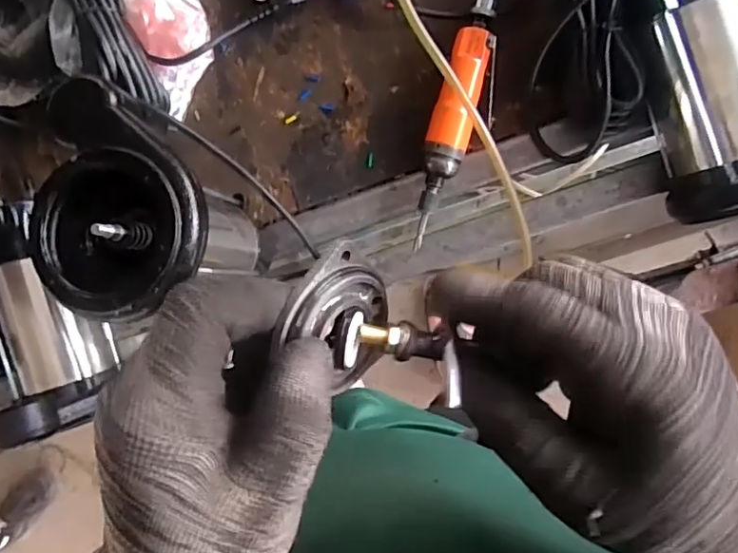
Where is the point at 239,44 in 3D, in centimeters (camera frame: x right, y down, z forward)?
(-13.9, -24.9, 58.6)

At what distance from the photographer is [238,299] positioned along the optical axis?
19.6cm

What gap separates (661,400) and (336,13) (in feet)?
1.69

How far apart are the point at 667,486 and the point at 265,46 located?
0.54m

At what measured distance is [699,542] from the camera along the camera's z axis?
0.647ft

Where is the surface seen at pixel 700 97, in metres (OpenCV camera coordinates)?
(0.270, -0.147, 0.461)

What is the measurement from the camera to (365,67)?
57.3cm

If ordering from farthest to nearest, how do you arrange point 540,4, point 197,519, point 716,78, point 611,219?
point 611,219 > point 540,4 > point 716,78 > point 197,519

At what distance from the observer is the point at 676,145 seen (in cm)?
50.8

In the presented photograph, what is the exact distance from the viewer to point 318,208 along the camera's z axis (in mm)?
588

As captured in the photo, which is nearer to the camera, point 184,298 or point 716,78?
point 184,298

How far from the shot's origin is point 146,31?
51.8cm

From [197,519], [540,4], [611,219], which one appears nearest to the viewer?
[197,519]

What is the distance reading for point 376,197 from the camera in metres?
0.58

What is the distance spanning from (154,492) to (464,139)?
1.447 feet

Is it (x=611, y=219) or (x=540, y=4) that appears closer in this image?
(x=540, y=4)

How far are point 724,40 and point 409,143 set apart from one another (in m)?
0.28

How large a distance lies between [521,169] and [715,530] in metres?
0.41

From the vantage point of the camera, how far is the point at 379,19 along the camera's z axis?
1.860 feet

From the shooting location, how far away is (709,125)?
1.513 ft

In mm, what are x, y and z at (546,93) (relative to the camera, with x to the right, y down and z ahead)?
(175, -182, 554)

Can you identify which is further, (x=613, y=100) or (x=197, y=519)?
(x=613, y=100)

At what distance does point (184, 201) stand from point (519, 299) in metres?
0.25
